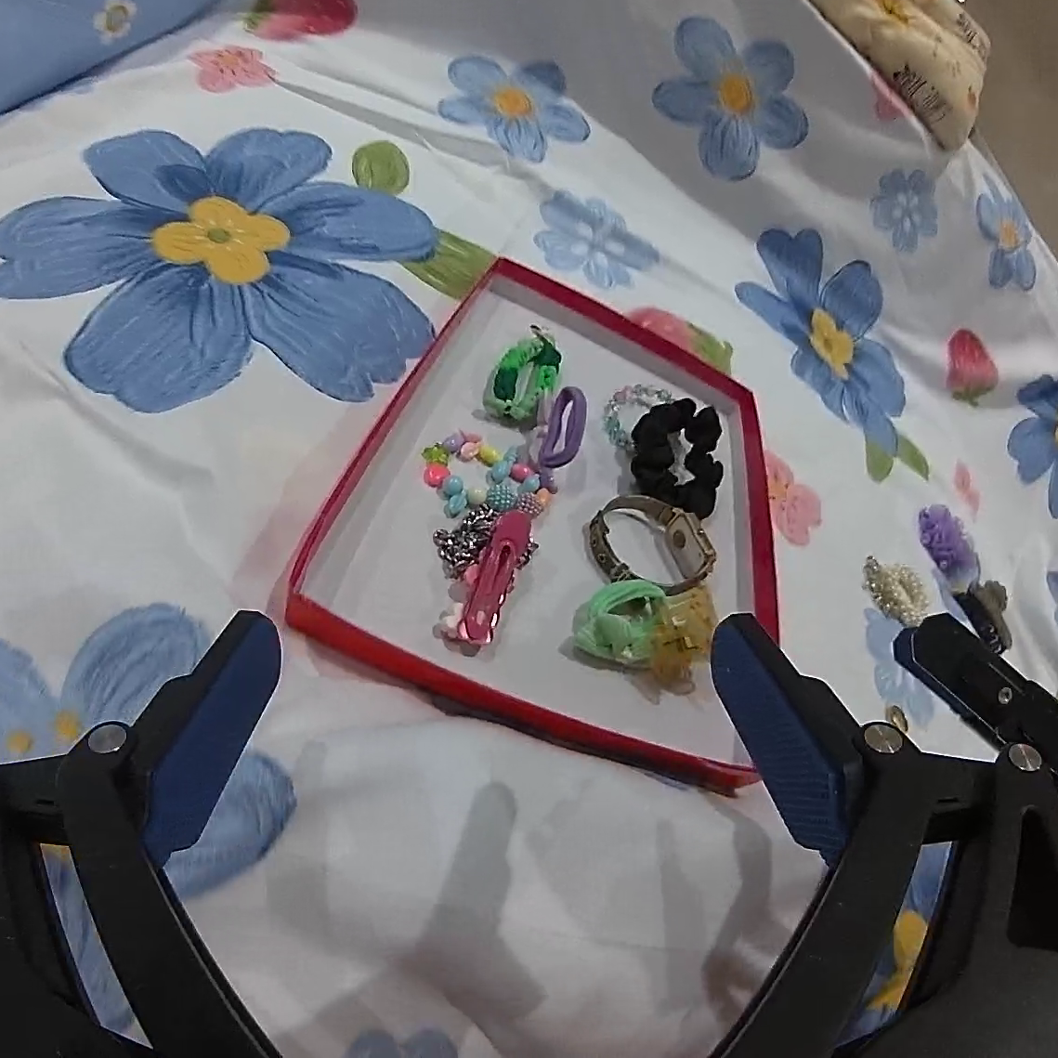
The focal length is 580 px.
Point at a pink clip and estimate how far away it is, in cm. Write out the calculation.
Position in the image: (509, 540)
Endpoints: (470, 643), (517, 511)
Size in the image = sqrt((517 - 470)^2 + (643 - 511)^2) = 140 px
Real size: about 5.7 cm
Distance from the camera = focal length * real size / size in the image = 580 * 5.7 / 140 = 23.6 cm
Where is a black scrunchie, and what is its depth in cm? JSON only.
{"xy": [653, 460], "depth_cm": 30.7}
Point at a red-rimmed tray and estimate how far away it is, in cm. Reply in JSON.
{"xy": [370, 590], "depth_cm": 21.7}
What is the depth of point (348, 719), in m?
0.157
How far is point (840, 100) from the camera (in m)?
0.441
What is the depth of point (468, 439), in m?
0.285
